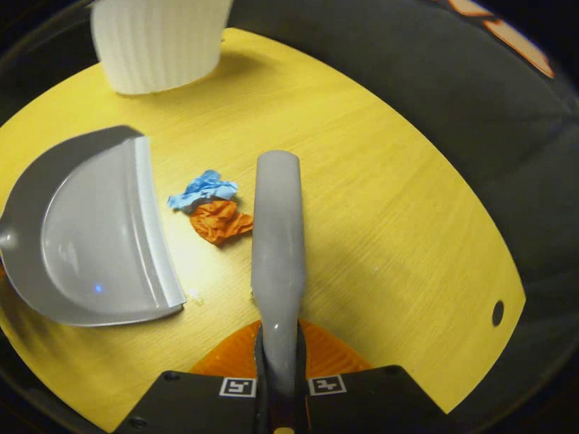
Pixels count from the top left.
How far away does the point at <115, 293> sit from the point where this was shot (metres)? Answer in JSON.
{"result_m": 0.150}
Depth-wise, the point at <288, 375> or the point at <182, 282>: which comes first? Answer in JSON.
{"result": "point at <288, 375>"}
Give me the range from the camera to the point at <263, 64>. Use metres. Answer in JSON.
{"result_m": 0.331}
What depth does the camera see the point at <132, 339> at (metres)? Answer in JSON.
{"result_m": 0.140}
